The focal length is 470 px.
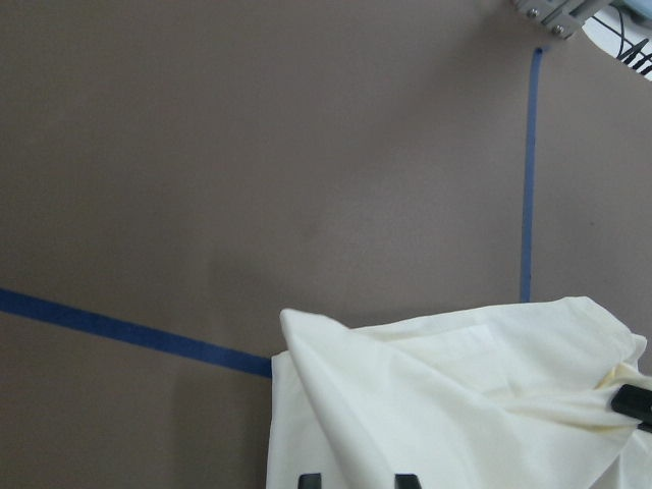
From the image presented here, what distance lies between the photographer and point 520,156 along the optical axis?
1.295ft

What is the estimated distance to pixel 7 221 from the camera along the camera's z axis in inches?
8.90

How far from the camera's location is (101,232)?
0.24 m

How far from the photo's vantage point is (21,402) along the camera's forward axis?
0.683 feet

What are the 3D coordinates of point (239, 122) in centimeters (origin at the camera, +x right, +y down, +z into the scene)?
(-5.4, -7.7, 29.3)

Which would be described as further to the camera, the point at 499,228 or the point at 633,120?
the point at 633,120

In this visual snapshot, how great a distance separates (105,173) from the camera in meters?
0.25

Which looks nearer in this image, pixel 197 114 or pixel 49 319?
pixel 49 319

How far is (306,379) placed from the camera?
231 mm

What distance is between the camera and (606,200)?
42.9 cm

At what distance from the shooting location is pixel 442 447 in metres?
0.27

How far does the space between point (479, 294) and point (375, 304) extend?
3.41 inches

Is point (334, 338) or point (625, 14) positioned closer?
point (334, 338)

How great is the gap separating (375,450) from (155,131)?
205mm

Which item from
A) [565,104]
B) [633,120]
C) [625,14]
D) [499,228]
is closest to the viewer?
[499,228]

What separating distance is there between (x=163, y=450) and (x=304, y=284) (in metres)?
0.11

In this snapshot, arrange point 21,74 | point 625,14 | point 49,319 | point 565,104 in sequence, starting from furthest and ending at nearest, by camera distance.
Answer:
point 625,14
point 565,104
point 21,74
point 49,319

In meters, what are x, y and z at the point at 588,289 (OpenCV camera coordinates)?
(0.214, 0.035, 0.387)

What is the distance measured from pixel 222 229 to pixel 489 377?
0.637 feet

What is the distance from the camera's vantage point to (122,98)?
26.7 cm

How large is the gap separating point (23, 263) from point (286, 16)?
9.12 inches

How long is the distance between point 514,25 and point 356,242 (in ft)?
0.95

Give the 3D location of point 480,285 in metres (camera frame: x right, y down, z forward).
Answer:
(0.110, 0.028, 0.340)
